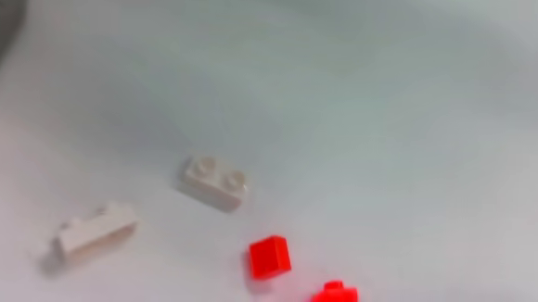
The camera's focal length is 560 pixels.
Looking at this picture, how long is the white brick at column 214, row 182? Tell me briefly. close to 3.6 centimeters
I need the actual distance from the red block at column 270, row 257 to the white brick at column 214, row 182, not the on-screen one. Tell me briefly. About 4.4 centimeters.
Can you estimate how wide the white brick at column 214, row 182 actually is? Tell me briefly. Around 2.2 centimeters, I'd say.
